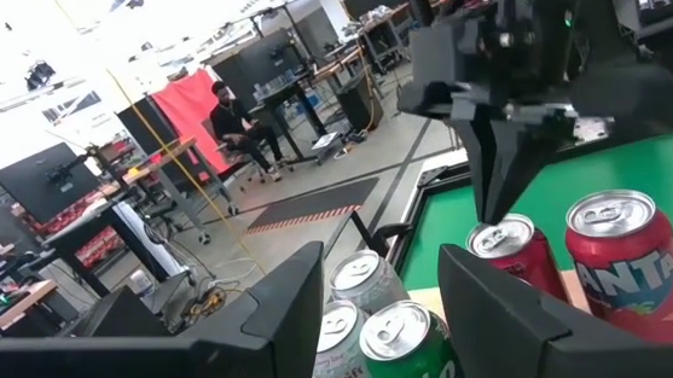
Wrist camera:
Q: Using depth, how far is the surface at (45, 308) from the surface at (343, 40), in feet?
A: 14.8
Q: Which is nearest the camera out of the surface at (343, 40) and the surface at (576, 230)?
A: surface at (576, 230)
Q: Between the surface at (45, 308) and the surface at (425, 126), how much farther out is the latter, in feet?
A: 4.9
Q: Estimate depth: the surface at (286, 65). I need it in feet.
A: 14.4
Q: Relative to the camera, is the surface at (170, 290) farther off than the surface at (227, 116)?
A: no
Q: Please determine how far apart the surface at (286, 65) and the surface at (227, 116) are. I need it in feet.
A: 3.0
